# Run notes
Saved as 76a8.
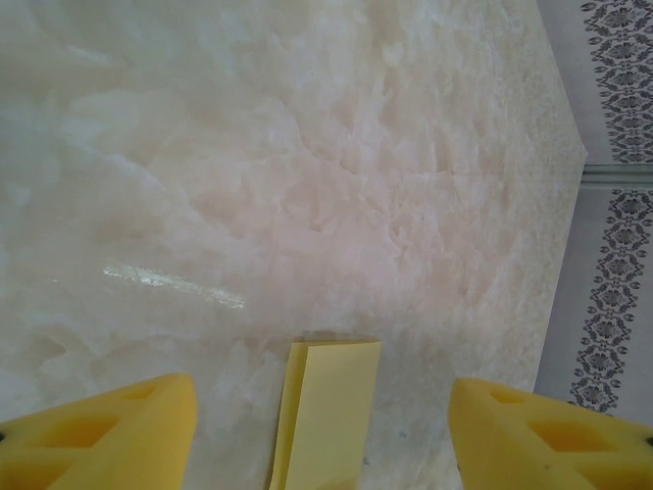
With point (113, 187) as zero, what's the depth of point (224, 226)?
~39 mm
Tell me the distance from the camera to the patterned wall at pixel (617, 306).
~729 mm
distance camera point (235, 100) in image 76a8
~189 mm
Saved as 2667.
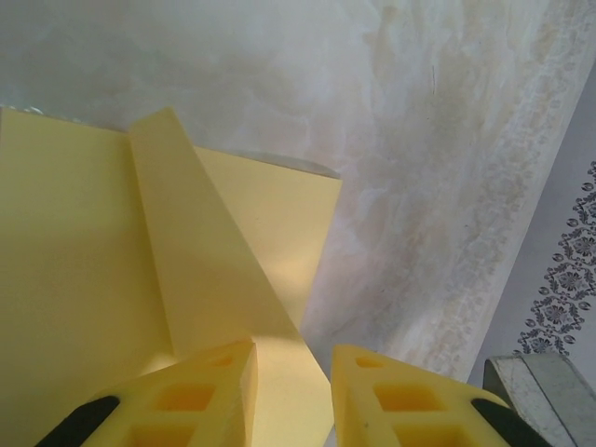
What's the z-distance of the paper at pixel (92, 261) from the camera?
~73 mm
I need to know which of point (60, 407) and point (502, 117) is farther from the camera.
point (502, 117)
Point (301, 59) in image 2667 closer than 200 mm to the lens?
yes
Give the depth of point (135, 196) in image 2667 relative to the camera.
~75 mm
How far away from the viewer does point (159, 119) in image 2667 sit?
~73 mm
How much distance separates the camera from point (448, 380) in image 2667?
~70 mm
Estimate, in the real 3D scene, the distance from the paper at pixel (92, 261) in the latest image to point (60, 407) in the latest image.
~34 mm
